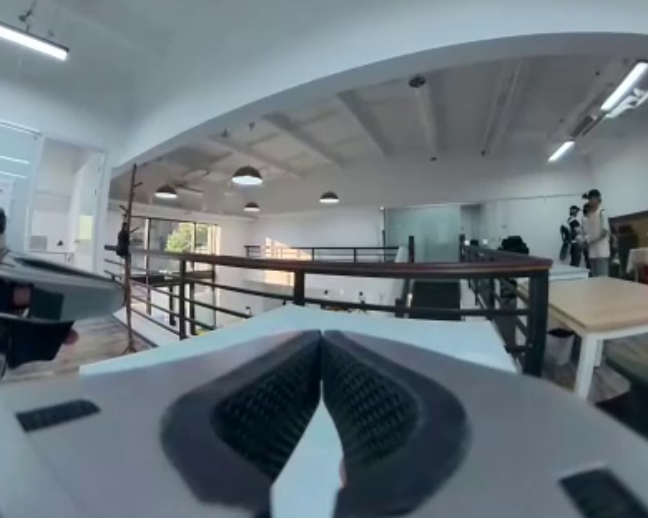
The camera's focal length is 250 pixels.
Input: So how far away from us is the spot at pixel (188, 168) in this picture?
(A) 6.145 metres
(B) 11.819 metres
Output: A
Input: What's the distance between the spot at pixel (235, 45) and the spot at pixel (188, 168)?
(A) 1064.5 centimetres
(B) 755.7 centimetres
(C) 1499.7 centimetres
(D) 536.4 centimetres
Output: D
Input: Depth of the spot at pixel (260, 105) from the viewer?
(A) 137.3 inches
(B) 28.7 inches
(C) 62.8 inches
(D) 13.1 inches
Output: C
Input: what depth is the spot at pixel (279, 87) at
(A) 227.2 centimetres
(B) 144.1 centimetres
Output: B
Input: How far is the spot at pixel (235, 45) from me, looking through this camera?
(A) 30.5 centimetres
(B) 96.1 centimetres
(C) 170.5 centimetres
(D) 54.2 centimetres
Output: C
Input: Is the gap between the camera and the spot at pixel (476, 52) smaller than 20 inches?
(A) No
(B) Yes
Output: A
